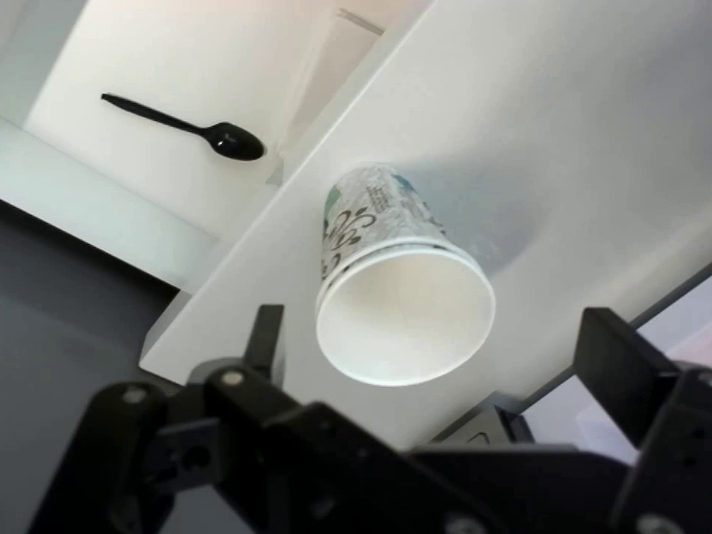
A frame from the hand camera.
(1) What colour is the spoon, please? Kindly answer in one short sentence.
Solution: The spoon is black.
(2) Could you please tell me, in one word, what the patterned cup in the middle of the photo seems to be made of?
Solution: Paper
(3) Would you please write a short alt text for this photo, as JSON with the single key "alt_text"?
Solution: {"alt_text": "A robot gripper's view of stacked disposable cups on a white surface, with a spoon in an open drawer nearby."}
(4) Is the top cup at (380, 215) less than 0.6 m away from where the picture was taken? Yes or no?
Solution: yes
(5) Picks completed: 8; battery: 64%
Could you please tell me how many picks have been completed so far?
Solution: 8 picks
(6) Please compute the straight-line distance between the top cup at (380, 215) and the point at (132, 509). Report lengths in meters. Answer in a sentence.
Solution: The top cup at (380, 215) and the point at (132, 509) sit about 0.212 m from each other.
